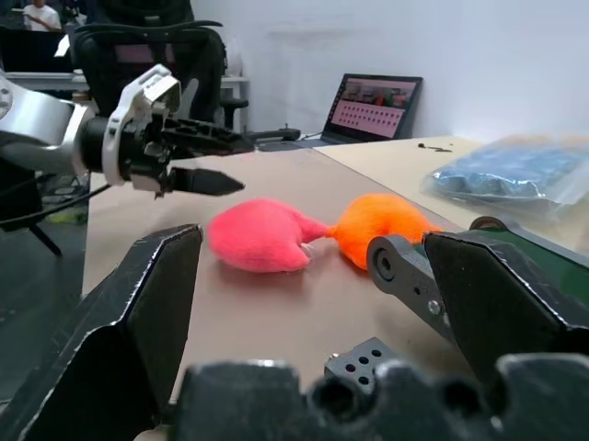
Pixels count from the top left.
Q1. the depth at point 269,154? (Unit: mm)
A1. 693 millimeters.

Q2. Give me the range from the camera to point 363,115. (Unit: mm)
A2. 1018 millimeters.

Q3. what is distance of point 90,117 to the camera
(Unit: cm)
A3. 31.5 centimeters.

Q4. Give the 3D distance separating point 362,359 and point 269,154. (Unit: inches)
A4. 20.9 inches.

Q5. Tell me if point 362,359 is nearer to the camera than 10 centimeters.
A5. No.

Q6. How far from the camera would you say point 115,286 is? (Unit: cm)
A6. 6.3 centimeters.

